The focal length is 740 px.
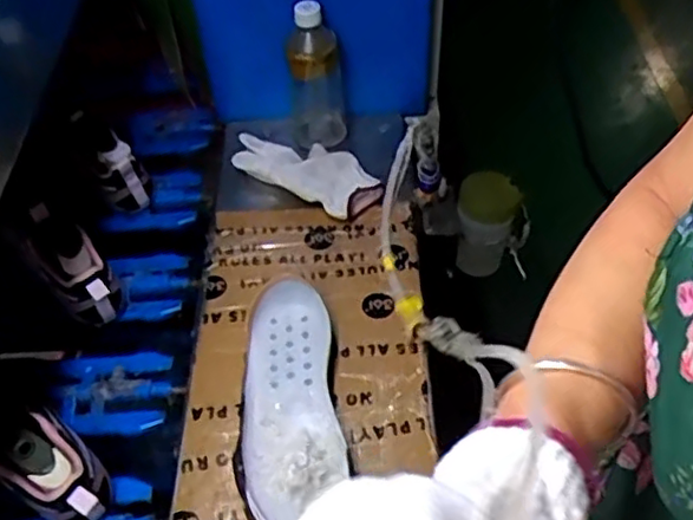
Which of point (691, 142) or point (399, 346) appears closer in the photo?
point (691, 142)

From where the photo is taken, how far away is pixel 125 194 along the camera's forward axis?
87.8cm

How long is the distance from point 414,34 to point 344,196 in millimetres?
330

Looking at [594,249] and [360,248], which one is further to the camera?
[360,248]

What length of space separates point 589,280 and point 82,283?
1.779ft

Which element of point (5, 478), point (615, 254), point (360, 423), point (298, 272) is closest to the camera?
point (615, 254)

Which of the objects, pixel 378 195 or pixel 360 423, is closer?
pixel 360 423

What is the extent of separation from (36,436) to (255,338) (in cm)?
21.1

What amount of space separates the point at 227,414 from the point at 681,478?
49.0 cm

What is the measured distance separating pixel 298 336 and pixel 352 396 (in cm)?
7.9

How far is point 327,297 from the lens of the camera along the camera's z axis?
77.4 centimetres

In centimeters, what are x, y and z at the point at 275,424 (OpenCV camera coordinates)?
(-6.5, 15.0, 67.2)

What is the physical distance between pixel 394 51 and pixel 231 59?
263 millimetres

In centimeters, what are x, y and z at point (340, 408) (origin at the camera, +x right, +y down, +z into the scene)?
(-0.6, 14.0, 69.4)

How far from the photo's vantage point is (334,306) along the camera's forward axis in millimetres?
765

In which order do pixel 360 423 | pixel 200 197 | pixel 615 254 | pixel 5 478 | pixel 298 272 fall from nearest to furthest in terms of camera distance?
pixel 615 254
pixel 5 478
pixel 360 423
pixel 298 272
pixel 200 197

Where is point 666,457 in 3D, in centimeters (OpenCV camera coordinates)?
(12.1, 7.5, 27.8)

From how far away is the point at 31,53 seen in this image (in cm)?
76.8

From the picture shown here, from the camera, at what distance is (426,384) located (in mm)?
711

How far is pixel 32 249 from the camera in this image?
74.2 cm

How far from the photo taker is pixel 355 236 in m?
0.824

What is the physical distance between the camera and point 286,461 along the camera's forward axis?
2.107 feet

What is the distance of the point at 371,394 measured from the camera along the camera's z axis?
2.309 ft
